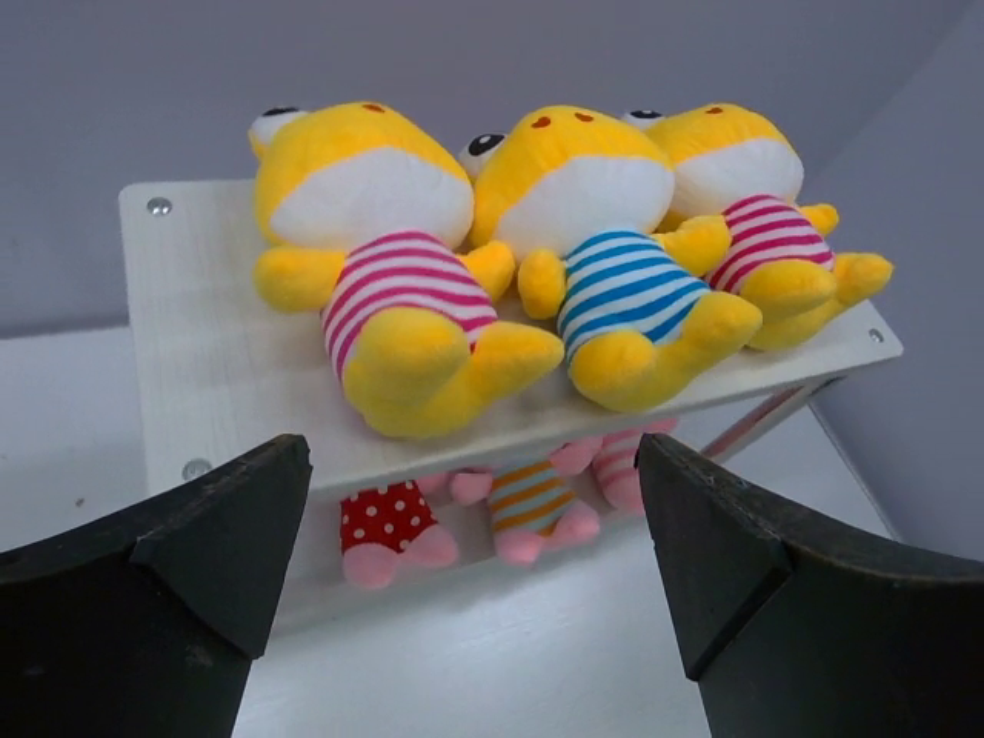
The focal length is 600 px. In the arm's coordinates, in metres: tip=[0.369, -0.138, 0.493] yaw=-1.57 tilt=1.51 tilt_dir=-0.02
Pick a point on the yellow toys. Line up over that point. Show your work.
Yellow toys: at (403, 292)
Spot straight below the gripper: (338, 701)
Gap right in the picture ≈ -0.017 m (measured parallel to the ground, though from here the point appears right of the landing spot)
Gap up in the picture ≈ 0.101 m
Picture right, in the arm's axes = (cos(yaw), sin(yaw)) = (cos(-1.57), sin(-1.57)) = (0.001, -1.000)
Picture up, in the arm's axes = (-sin(yaw), cos(yaw)) = (1.000, 0.001)
Move = gap right × picture right + gap up × picture up = -0.017 × (0.001, -1.000) + 0.101 × (1.000, 0.001) = (0.101, 0.017) m
New position = tip + move = (0.369, -0.138) + (0.101, 0.017) = (0.470, -0.121) m
Distance to move = √(0.101² + 0.017²) = 0.102 m
Lined up before moving (within 0.02 m)? 0.102 ≥ 0.02, so no
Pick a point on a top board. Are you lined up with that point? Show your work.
Top board: at (192, 354)
Spot straight below the gripper: (338, 701)
Gap right in the picture ≈ -0.107 m
Gap up in the picture ≈ 0.100 m
Picture right, in the arm's axes = (cos(yaw), sin(yaw)) = (cos(-1.57), sin(-1.57)) = (0.001, -1.000)
Picture up, in the arm's axes = (-sin(yaw), cos(yaw)) = (1.000, 0.001)
Move = gap right × picture right + gap up × picture up = -0.107 × (0.001, -1.000) + 0.100 × (1.000, 0.001) = (0.100, 0.107) m
New position = tip + move = (0.369, -0.138) + (0.100, 0.107) = (0.469, -0.031) m
Distance to move = √(0.100² + 0.107²) = 0.146 m
Lined up (within 0.02 m)? 0.146 ≥ 0.02, so no
